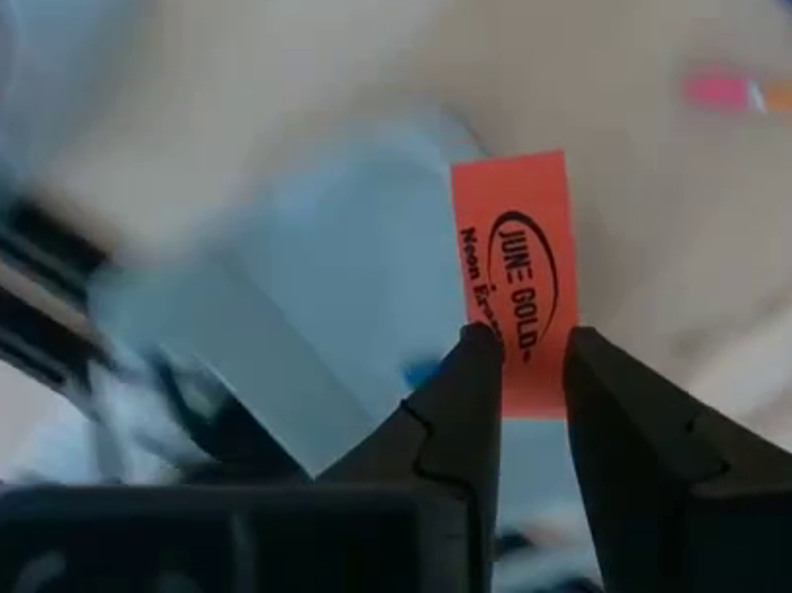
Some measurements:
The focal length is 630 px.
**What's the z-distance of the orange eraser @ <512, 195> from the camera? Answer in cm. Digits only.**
11

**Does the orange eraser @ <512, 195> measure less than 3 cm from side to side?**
yep

